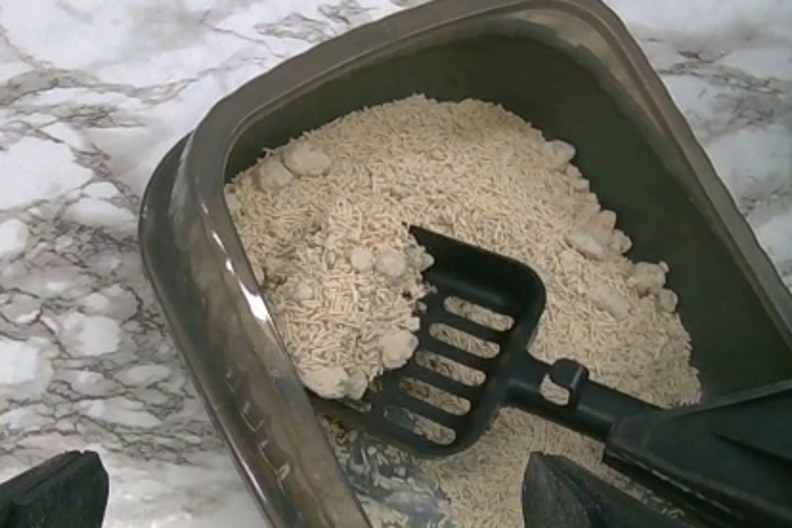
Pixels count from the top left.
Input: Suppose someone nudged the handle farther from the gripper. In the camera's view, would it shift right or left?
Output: right
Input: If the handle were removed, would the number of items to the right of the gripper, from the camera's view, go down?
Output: yes
